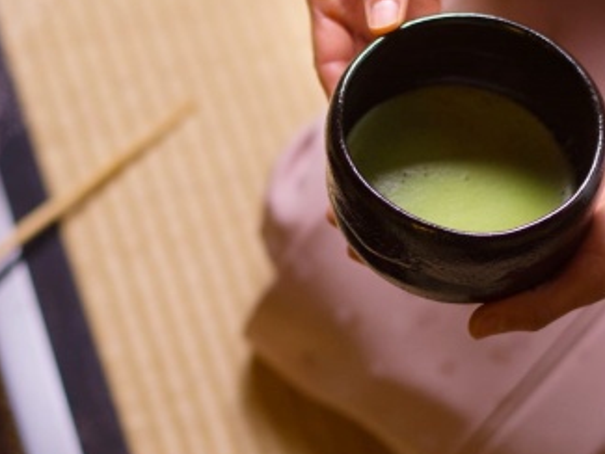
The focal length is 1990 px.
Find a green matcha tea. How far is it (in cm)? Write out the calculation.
Position in the image: (460, 159)
Opposite edges: (350, 133), (572, 183)
Size in pixels = √((572 − 350)² + (183 − 133)²) = 228 px
Actual size ≈ 9.8 cm
Distance from the camera = focal length × actual size ÷ size in pixels = 1990 × 9.8 ÷ 228 = 85.5 cm
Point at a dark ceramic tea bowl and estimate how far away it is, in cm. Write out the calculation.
Position in the image: (494, 73)
Opposite edges: (442, 300), (494, 17)
Size in pixels = √((494 − 442)² + (300 − 17)²) = 288 px
Actual size ≈ 11.9 cm
Distance from the camera = focal length × actual size ÷ size in pixels = 1990 × 11.9 ÷ 288 = 82.2 cm
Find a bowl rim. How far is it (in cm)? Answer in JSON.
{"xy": [486, 23], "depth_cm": 83.7}
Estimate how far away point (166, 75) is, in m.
1.342
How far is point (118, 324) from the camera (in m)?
1.256
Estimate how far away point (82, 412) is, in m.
1.210
